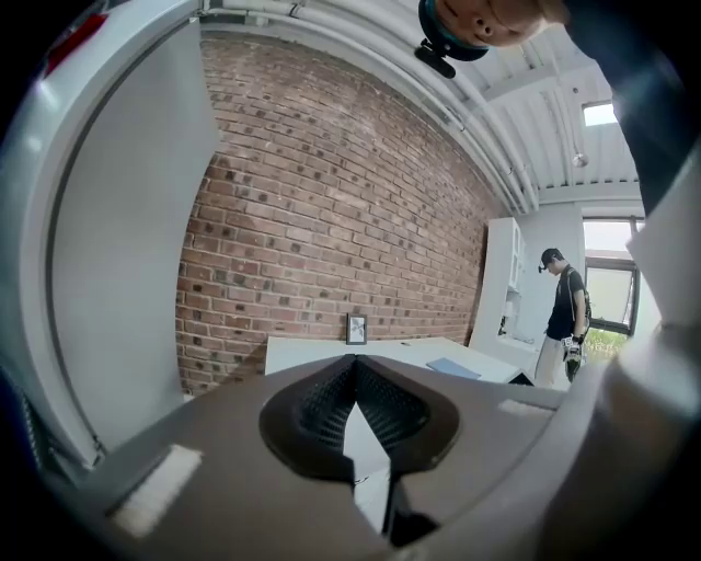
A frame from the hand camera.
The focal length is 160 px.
**Question:** What distance separates the surface at <429, 260> from the surface at <484, 318>? Give it in inches.
**Answer:** 35.7 in

**Question:** The point at pixel <318, 353>: less than 10 in from camera? Answer yes or no.
**Answer:** no

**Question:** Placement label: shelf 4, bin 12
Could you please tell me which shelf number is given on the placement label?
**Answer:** Shelf 4.

**Question:** Estimate, in the real 3D scene, the distance from the surface at <239, 204> to the point at pixel <318, 353>. Give it in inches.
**Answer:** 26.7 in

**Question:** How far back from the lens is the surface at <239, 204>? Give it in inches.
**Answer:** 21.8 in

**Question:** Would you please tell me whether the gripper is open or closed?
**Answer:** The gripper's jaw tips appear to be closed together.

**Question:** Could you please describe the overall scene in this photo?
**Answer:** The photo shows a bright indoor room with a brick wall, a white ceiling with exposed pipes, and a white table holding a small framed picture. A person in a dark top and a cap stands near a window on the right, and part of another person's face is visible at the top. The gripper's dark jaws are in the foreground.

